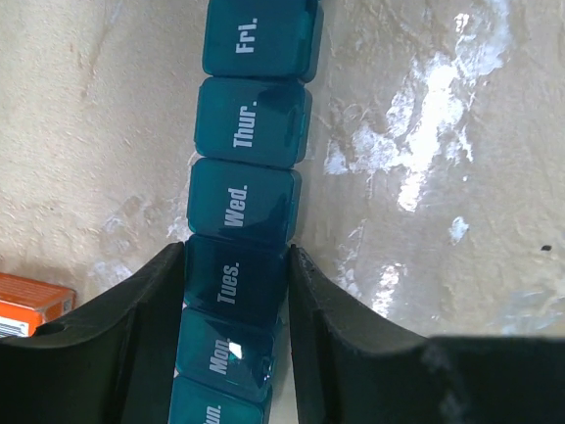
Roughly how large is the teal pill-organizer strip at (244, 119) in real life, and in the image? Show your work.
True span: about 4.0 cm
Edges: (196, 115), (308, 126)
Apparent span = sqrt((308 - 196)^2 + (126 - 115)^2) = 113 px
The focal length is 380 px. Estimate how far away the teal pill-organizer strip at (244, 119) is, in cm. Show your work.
Depth = focal length * true span / apparent span = 380 * 4.0 / 113 = 13.5 cm
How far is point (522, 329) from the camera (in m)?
0.150
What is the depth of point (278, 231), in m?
0.131
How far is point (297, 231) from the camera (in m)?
0.159
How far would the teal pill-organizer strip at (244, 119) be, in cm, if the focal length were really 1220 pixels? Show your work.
Depth = focal length * true span / apparent span = 1220 * 4.0 / 113 = 43.2 cm
